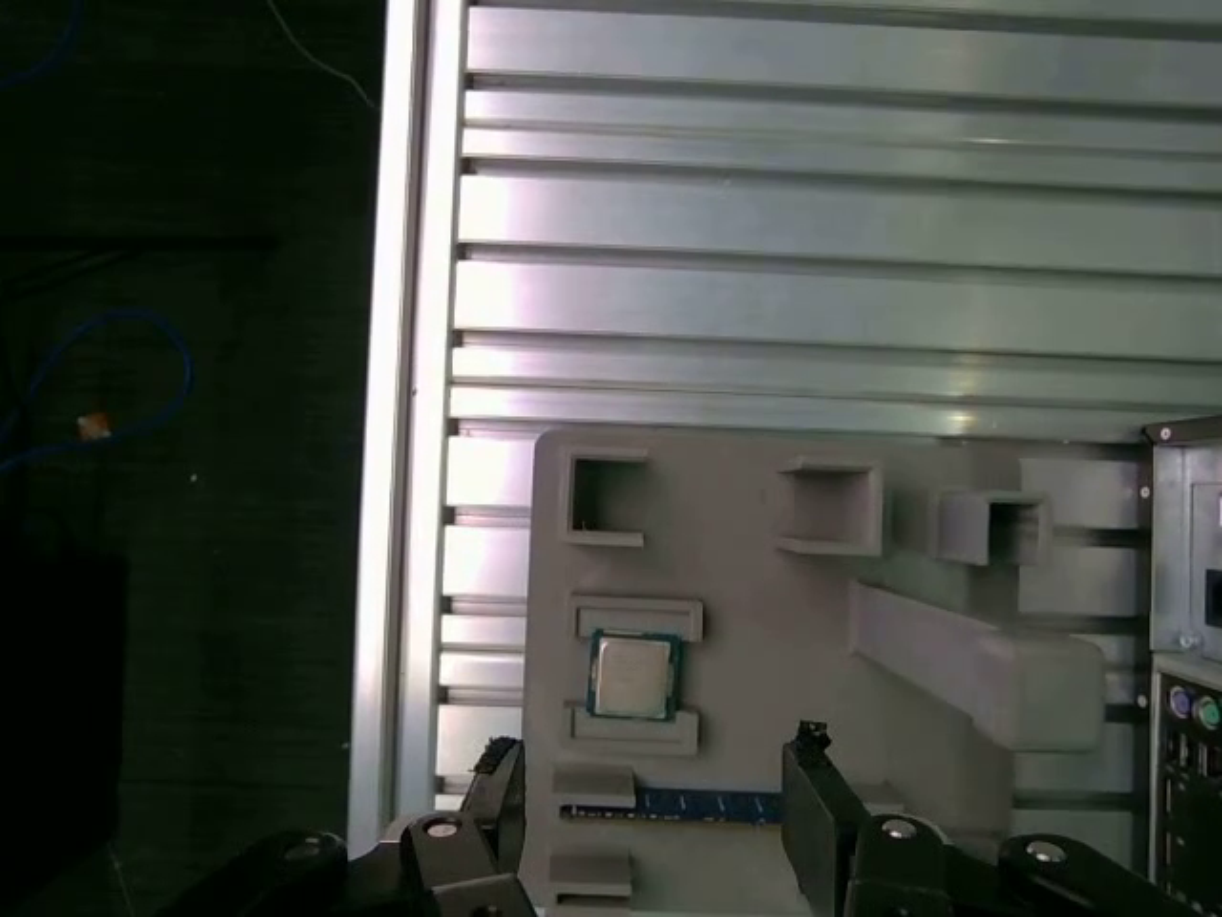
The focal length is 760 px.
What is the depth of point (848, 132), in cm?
34.8
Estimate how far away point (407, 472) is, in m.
0.346
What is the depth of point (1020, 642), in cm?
19.7
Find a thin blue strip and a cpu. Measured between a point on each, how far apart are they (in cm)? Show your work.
Thin blue strip: pixel (669, 809), depth ≈ 31.2 cm
Cpu: pixel (631, 673), depth ≈ 31.8 cm
Difference across the image ≈ 5.7 cm
Depth difference = 31.8 - 31.2 = 0.6 cm
Total distance = sqrt(difference across the image^2 + depth difference^2) = sqrt(5.7^2 + 0.6^2) = 5.7 cm
